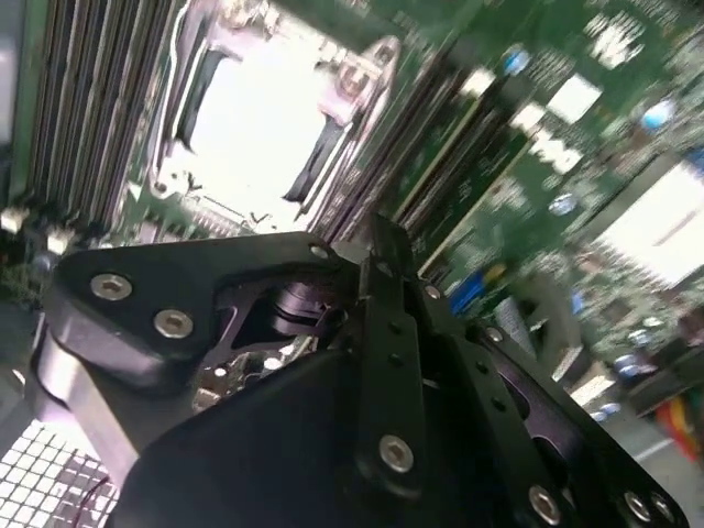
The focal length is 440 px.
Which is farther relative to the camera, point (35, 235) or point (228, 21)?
point (35, 235)

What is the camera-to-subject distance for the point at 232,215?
0.625 ft

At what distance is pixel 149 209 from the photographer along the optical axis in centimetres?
19.5

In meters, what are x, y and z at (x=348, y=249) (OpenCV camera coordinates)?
(-0.001, -0.004, 0.137)

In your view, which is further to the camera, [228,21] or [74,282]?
[228,21]

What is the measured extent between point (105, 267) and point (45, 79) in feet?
0.442

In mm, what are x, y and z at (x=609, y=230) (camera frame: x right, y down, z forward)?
(104, -12, 173)

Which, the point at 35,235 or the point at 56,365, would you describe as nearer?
the point at 56,365

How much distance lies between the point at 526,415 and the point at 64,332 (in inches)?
3.88

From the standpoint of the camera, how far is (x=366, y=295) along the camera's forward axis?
0.357 ft

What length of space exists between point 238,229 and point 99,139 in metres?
0.066

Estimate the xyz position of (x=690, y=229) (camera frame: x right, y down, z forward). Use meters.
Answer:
(0.133, -0.012, 0.168)

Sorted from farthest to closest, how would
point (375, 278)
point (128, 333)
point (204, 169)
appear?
point (204, 169), point (375, 278), point (128, 333)

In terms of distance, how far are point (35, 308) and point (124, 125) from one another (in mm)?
132

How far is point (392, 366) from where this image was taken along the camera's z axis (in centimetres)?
8.2

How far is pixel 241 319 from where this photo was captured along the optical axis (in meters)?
0.102

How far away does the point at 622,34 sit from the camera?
0.143 metres

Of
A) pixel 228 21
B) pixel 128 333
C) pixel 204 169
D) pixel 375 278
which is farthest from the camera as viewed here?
pixel 204 169

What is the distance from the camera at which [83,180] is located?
185 millimetres

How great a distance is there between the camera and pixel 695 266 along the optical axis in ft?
0.576

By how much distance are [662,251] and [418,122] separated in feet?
0.369

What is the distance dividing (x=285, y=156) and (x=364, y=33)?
0.172ft

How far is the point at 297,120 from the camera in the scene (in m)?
0.161
